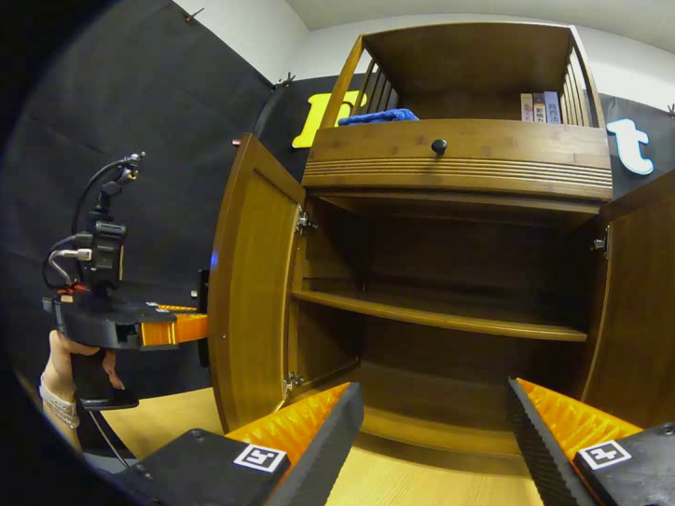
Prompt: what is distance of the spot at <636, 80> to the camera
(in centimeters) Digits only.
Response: 72.6

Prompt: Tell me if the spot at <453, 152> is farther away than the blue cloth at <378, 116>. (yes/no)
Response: No.

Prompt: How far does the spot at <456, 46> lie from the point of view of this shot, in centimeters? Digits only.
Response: 62.6

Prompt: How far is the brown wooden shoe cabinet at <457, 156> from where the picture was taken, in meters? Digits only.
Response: 0.449

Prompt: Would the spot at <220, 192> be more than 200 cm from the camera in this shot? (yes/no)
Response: No.

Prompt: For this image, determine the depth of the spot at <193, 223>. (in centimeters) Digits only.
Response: 107.9

